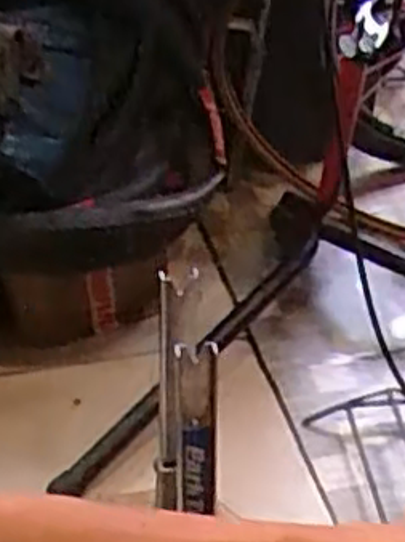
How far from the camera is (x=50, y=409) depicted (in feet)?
4.957

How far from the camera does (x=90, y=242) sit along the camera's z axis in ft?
4.693

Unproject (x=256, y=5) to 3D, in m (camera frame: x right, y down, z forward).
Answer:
(0.091, -0.454, 1.663)

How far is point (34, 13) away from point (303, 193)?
68.9 centimetres

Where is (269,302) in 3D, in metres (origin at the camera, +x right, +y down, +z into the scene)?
(0.113, 0.054, 1.604)

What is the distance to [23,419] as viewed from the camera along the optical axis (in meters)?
1.513

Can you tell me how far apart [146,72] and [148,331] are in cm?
43.3

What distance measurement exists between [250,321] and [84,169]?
0.389 m

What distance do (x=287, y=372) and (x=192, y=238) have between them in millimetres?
377

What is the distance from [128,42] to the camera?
1.488m

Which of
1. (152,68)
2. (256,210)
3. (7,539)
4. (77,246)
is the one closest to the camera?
(7,539)

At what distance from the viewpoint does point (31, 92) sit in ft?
4.741

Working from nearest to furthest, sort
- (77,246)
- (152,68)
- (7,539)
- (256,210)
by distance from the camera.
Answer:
1. (7,539)
2. (77,246)
3. (152,68)
4. (256,210)

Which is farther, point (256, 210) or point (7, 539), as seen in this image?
point (256, 210)

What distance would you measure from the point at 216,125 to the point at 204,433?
0.776 meters

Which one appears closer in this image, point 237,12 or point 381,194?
point 237,12

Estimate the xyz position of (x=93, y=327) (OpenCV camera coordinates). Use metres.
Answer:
(-0.189, 0.099, 1.615)

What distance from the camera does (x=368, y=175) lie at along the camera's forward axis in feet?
6.518

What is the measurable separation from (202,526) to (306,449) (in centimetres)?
101.8

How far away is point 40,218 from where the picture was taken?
56.24 inches

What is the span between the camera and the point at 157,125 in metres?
1.627

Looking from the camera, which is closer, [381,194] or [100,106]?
[100,106]

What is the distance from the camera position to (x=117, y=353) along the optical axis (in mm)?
1563
